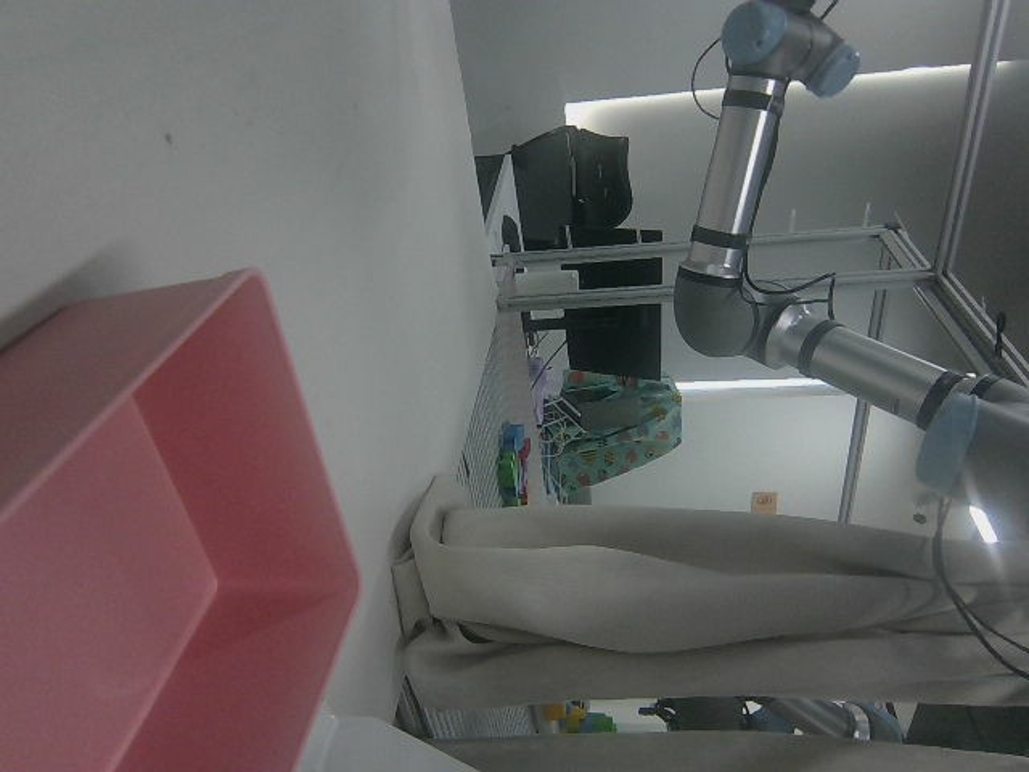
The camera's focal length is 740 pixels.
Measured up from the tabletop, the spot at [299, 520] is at 7.6 centimetres.
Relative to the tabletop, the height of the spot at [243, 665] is 4.5 centimetres.
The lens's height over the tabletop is 28.9 centimetres.
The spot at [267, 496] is 6.1 centimetres above the tabletop.
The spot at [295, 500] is 7.8 centimetres above the tabletop.
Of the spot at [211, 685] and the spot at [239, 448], the spot at [239, 448] is higher.
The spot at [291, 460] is 8.5 centimetres above the tabletop.
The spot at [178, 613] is 0.0 centimetres above the tabletop.
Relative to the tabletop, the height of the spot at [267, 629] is 4.9 centimetres.
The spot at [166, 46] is 0.0 centimetres above the tabletop.
